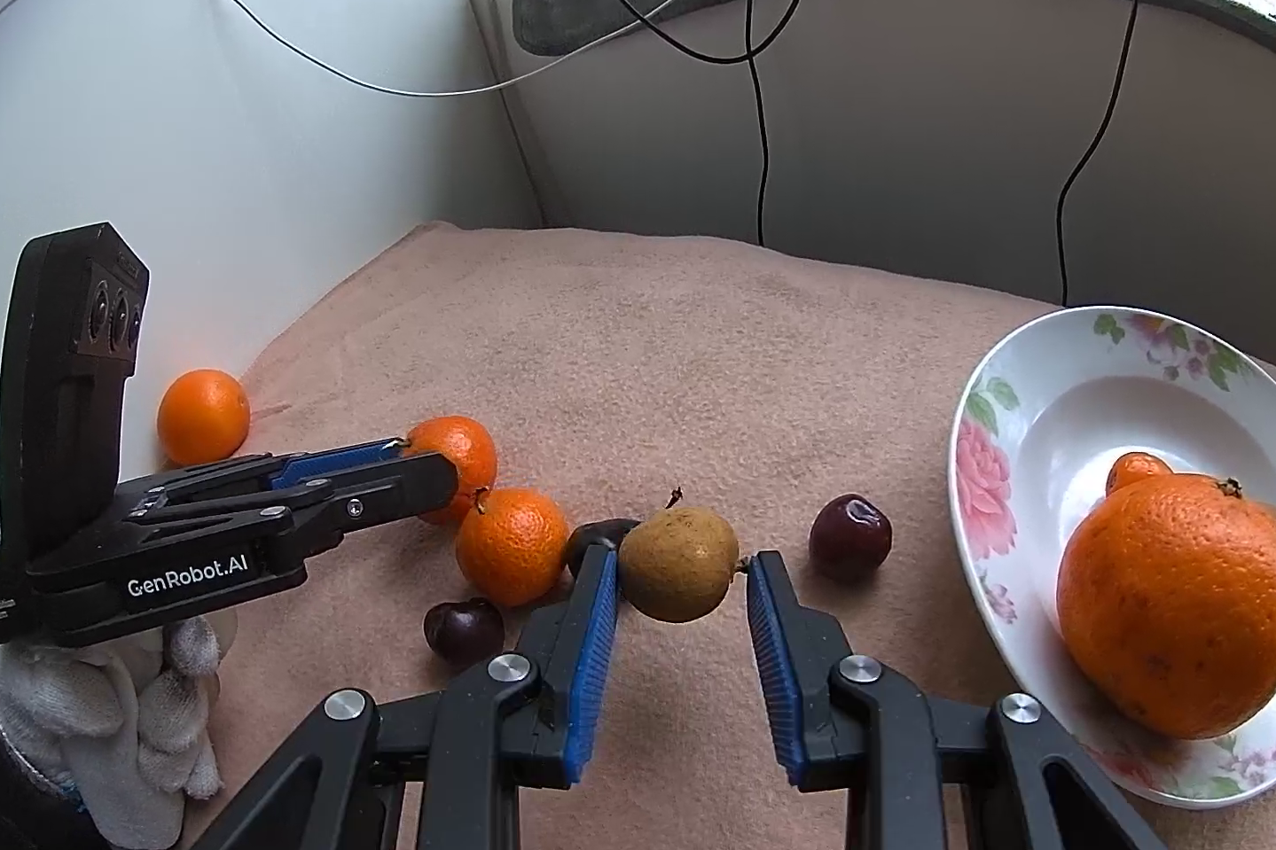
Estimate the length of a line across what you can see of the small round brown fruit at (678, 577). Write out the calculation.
Real size ≈ 2.6 cm
Endpoints: (678, 507), (678, 622)
Apparent size = 622 - 507 = 115 px
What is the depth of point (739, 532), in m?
0.171
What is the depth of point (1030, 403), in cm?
15.5
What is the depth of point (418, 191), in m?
0.414
